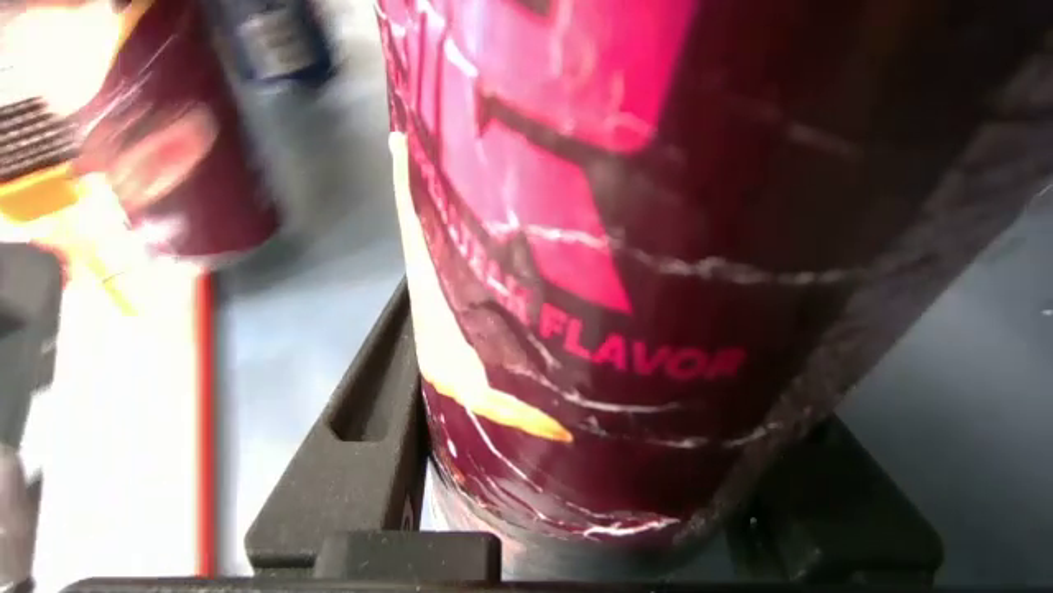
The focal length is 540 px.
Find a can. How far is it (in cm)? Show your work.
Location: (162, 134)
Edge pixels: (118, 33), (205, 264)
Apparent span = √((205 − 118)² + (264 − 33)²) = 247 px
Physical span ≈ 8.3 cm
Distance from the camera = focal length × physical span / apparent span = 540 × 8.3 / 247 = 18.1 cm
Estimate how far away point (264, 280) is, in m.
0.254
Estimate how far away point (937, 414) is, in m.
0.190
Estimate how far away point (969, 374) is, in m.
0.198
